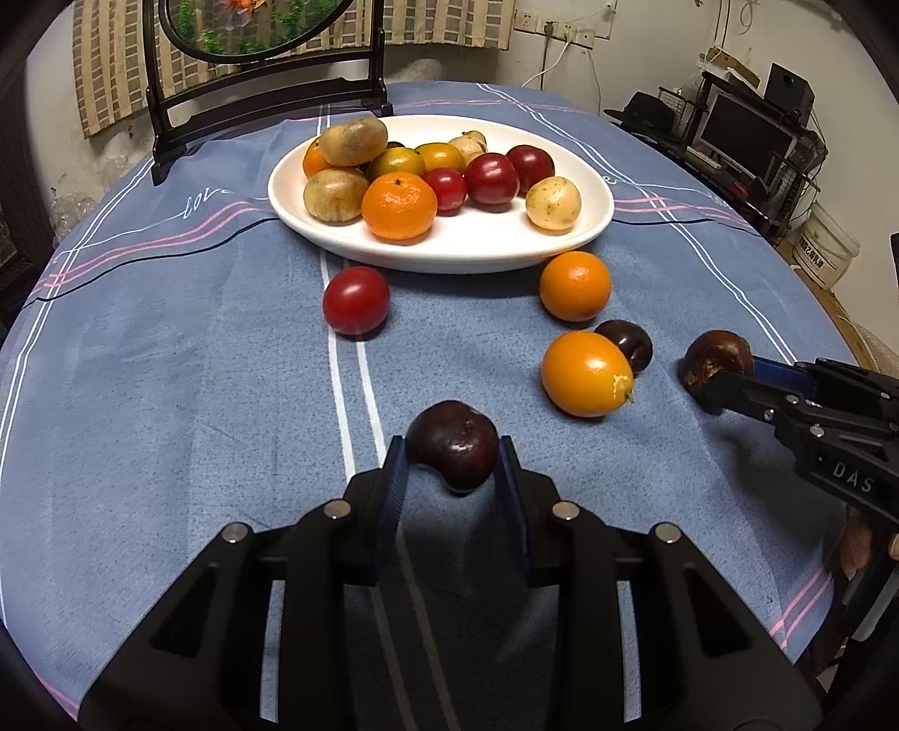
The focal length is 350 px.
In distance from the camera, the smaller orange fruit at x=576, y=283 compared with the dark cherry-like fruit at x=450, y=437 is farther.
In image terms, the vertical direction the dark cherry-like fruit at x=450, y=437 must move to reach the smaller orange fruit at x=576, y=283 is up.
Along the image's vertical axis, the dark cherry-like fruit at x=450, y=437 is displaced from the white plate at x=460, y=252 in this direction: down.
